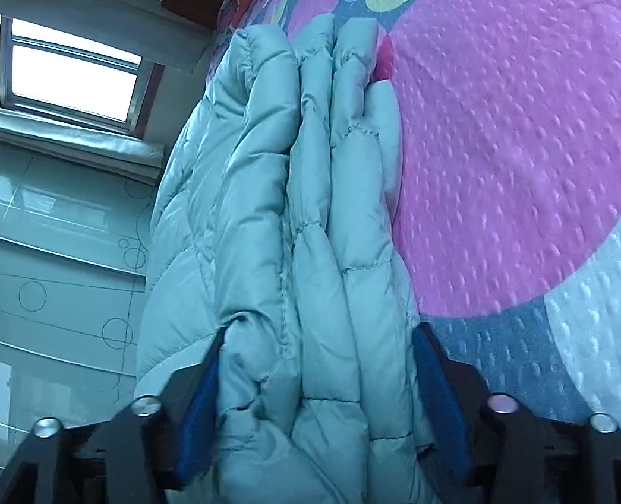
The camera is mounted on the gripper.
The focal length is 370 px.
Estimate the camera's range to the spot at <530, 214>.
109 mm

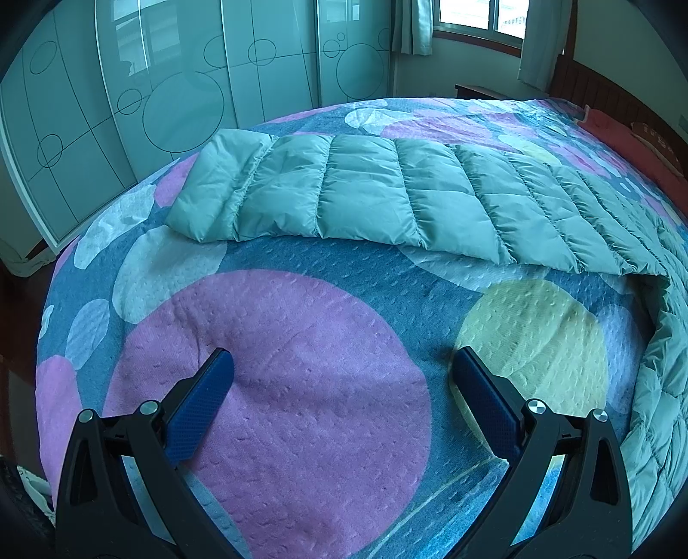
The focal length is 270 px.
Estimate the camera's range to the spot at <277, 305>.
120 mm

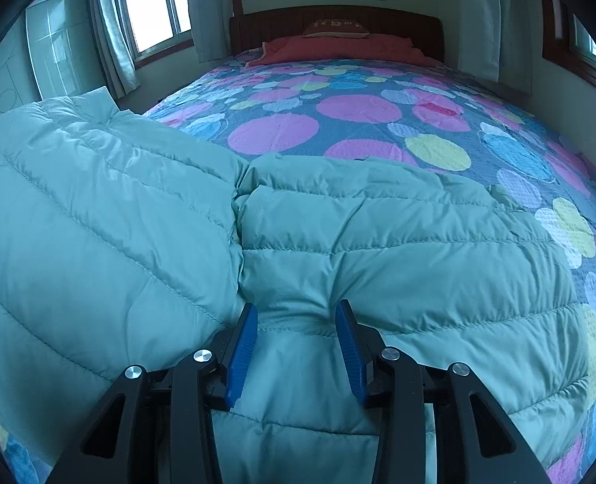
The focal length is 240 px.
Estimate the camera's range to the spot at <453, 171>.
237 mm

